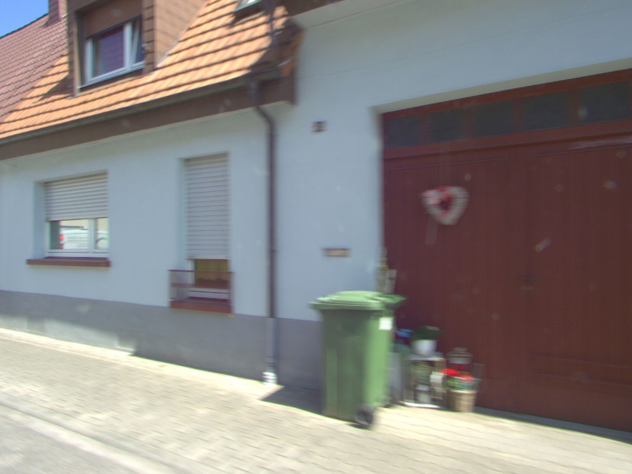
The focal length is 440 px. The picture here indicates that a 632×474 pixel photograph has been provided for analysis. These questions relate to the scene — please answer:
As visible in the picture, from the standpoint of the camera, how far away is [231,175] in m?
5.26

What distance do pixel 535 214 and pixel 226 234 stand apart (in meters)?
3.42

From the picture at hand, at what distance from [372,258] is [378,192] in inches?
26.4

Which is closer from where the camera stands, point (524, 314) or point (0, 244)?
point (524, 314)

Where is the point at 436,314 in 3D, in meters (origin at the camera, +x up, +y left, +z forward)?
(-0.72, -1.17, 4.29)

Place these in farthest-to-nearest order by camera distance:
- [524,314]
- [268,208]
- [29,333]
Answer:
[29,333] → [268,208] → [524,314]

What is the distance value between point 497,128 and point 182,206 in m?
3.89

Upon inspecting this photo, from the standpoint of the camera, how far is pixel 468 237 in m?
4.18

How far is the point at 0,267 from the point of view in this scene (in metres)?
8.12

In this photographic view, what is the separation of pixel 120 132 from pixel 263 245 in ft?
8.79

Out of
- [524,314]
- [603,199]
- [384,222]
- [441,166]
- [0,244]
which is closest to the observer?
[603,199]

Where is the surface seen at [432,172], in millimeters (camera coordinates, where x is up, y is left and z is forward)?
(605, -1144, 4358)

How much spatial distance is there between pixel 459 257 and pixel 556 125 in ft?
4.49

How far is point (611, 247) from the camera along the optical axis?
12.0 feet

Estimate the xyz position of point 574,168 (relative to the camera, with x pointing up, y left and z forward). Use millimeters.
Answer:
(549, -2167, 3753)

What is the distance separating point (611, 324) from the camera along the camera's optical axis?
142 inches

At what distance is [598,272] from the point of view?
145 inches

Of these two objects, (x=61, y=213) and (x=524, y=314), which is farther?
(x=61, y=213)

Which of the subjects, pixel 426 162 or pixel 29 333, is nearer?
pixel 426 162

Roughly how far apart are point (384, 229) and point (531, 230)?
136 cm

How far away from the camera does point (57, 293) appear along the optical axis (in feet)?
23.2

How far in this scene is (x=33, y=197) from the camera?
7580 mm

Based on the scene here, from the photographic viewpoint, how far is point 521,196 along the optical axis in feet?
13.0
